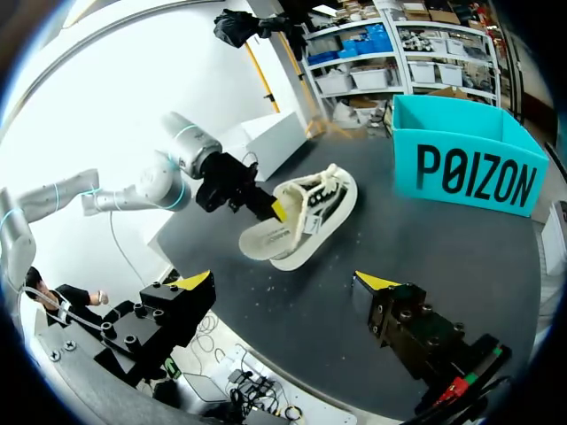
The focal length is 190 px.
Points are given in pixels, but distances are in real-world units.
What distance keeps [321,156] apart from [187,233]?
526mm

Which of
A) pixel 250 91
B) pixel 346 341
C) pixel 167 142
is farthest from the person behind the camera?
pixel 250 91

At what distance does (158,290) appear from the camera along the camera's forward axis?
0.217 ft

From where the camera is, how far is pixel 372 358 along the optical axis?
0.17m

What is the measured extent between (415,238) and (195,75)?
199.4cm

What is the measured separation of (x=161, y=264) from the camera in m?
1.48

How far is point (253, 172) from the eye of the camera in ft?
1.08

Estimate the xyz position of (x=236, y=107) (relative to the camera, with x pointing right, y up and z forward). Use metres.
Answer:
(-0.491, 1.066, 1.692)

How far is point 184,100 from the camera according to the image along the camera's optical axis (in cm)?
131.8

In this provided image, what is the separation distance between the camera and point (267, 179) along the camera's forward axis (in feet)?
2.04

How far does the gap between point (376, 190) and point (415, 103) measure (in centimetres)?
32.3

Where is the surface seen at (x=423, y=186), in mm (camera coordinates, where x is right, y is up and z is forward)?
(279, 48, 299)

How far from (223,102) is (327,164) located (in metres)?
1.58

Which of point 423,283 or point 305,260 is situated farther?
point 305,260

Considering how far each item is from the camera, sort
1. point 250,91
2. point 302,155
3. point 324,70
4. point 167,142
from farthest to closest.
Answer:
1. point 324,70
2. point 250,91
3. point 302,155
4. point 167,142

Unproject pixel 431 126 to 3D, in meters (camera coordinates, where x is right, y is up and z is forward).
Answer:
(0.445, 0.254, 0.390)

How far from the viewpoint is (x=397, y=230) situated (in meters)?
0.30

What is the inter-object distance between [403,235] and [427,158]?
0.494ft

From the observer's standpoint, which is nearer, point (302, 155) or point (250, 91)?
point (302, 155)

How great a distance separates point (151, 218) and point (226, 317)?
1473 mm

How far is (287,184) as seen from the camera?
0.36 m

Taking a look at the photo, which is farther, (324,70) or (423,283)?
(324,70)

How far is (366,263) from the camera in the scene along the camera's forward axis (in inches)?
11.19
